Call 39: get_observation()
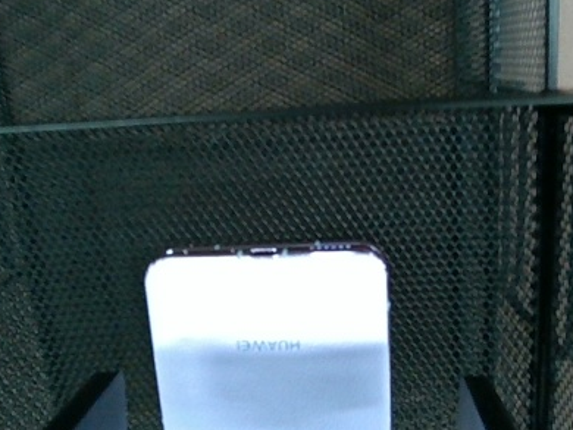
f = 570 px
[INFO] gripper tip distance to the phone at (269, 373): 1.8 cm
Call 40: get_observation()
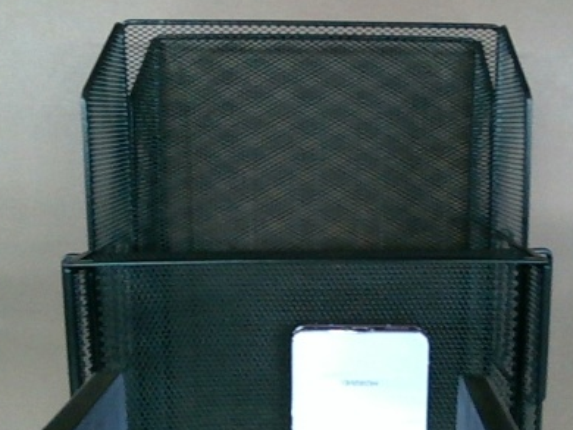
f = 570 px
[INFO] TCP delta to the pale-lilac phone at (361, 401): 2.7 cm to the right; 7.6 cm down; 13.6 cm forward
